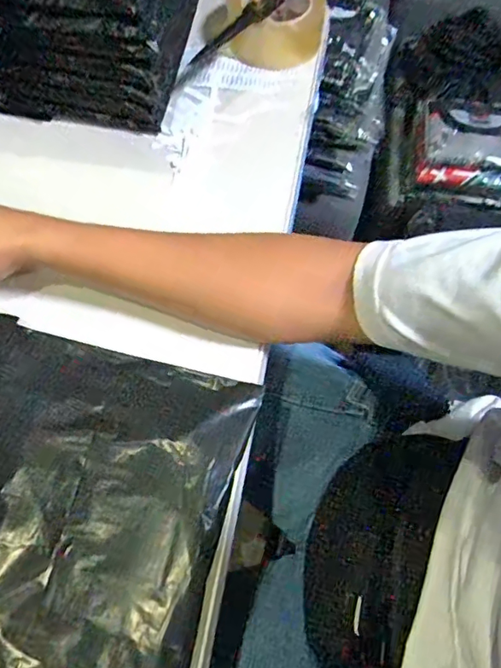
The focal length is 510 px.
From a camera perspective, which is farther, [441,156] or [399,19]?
[399,19]

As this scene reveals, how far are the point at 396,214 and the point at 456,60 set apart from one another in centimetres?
42.0

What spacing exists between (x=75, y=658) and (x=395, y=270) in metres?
0.338

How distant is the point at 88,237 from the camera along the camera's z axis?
41.5 centimetres

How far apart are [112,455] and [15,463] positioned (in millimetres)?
71

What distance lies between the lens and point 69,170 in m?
0.544

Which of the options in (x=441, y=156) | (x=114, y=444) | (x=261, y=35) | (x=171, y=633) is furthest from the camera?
(x=441, y=156)

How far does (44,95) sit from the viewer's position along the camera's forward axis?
1.727ft

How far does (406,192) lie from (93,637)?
991 millimetres

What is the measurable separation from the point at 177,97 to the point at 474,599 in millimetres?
567

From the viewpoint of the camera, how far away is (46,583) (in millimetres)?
354

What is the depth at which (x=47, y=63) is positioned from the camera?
0.495 m

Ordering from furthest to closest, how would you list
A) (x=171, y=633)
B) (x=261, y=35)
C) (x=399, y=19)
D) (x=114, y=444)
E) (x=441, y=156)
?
(x=399, y=19), (x=441, y=156), (x=261, y=35), (x=114, y=444), (x=171, y=633)

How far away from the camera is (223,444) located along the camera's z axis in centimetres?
39.6

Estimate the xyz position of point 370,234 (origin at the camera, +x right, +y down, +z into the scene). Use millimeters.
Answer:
(279, -232, 1170)

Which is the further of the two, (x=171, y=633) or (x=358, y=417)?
(x=358, y=417)

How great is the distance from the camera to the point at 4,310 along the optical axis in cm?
45.5

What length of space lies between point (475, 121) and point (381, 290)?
2.719 feet

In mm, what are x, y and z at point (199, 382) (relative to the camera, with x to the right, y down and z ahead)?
(-42, 40, 422)

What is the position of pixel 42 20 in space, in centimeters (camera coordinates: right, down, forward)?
(-18.7, -28.2, 45.7)

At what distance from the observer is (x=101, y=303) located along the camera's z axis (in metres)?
0.467

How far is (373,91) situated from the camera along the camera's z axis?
82.4 centimetres
